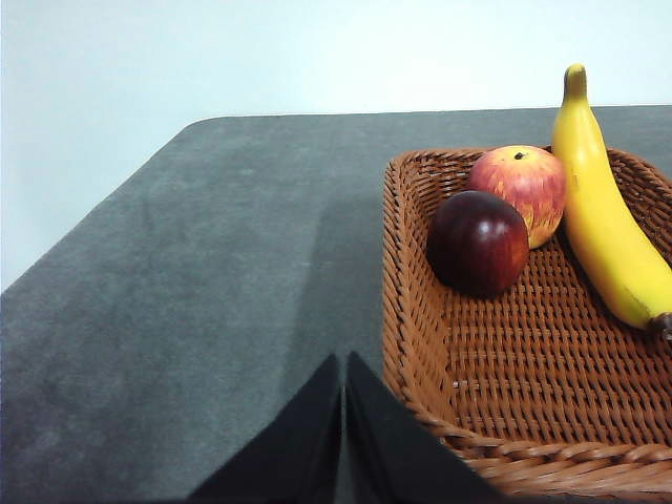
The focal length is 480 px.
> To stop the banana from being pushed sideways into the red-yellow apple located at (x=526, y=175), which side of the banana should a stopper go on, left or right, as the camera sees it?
left
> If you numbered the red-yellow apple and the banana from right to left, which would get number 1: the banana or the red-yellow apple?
the banana
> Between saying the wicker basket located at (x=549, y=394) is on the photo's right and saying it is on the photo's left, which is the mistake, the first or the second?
the second
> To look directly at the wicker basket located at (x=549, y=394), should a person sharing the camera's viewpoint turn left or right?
right
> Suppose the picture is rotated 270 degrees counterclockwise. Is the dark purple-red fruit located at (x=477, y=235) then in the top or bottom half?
bottom
